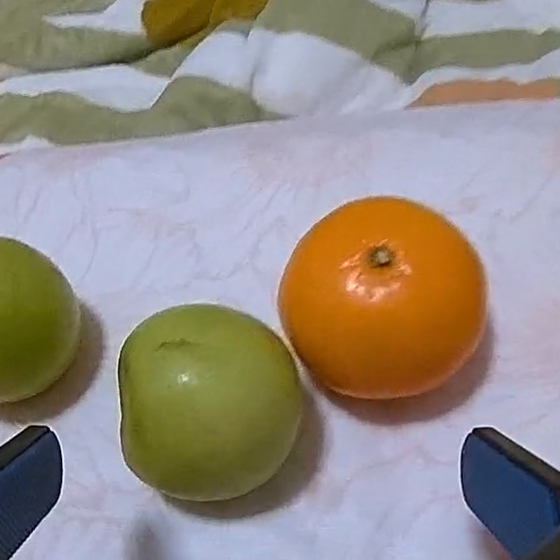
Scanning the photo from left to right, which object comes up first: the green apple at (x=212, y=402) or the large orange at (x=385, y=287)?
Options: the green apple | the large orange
the green apple
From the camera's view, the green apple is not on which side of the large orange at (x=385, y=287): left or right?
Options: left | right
right
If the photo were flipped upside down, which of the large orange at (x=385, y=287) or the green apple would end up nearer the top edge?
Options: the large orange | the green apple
the green apple
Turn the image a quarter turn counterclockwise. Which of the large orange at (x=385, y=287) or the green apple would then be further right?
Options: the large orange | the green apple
the green apple
